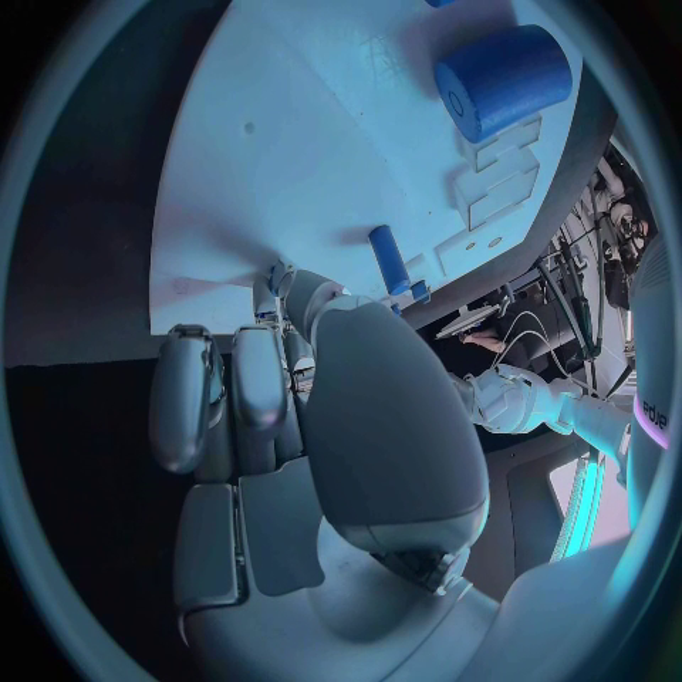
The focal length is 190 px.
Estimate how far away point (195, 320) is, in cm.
14.9
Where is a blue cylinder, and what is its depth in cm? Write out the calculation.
Pixel: (390, 259)
Endpoints: (378, 228), (401, 292)
Size in the image = √((401 − 378)² + (292 − 228)²) = 68 px
Real size ≈ 4.0 cm
Distance = focal length × real size ÷ size in the image = 190 × 4.0 ÷ 68 = 11.2 cm
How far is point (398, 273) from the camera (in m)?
0.11
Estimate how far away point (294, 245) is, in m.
0.12
